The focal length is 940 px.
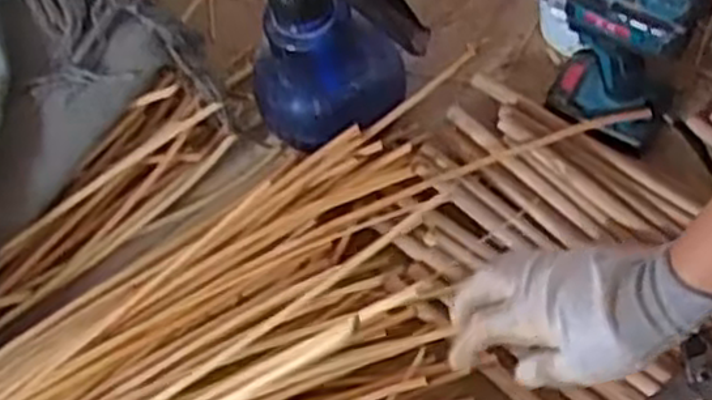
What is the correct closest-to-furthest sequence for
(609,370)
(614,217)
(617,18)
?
(609,370)
(617,18)
(614,217)

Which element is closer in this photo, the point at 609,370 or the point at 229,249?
the point at 609,370

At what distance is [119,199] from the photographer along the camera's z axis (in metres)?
0.903

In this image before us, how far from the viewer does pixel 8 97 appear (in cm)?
84.9

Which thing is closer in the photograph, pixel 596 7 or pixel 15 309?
pixel 596 7

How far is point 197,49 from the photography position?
86.5 centimetres

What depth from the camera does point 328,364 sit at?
0.792 m

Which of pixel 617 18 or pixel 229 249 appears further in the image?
pixel 229 249

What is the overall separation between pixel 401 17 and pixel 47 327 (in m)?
0.407

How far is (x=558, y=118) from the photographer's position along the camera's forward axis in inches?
33.96

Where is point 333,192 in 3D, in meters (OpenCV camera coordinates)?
(-0.019, -0.006, 0.845)

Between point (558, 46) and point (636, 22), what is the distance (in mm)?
203

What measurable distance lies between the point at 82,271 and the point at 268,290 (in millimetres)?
185

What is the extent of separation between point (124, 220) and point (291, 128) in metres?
0.185

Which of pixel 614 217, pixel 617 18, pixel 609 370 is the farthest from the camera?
pixel 614 217

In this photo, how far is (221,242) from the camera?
83.9 cm

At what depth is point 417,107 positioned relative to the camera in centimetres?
88.8

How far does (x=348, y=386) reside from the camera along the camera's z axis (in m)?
0.782

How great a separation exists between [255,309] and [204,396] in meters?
0.084

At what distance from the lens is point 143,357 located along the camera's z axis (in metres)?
0.820

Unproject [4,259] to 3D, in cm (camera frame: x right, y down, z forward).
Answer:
(-31.1, 5.3, 87.1)

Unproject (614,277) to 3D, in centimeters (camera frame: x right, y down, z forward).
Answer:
(16.6, 5.0, 59.2)

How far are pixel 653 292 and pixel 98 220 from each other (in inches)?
21.27
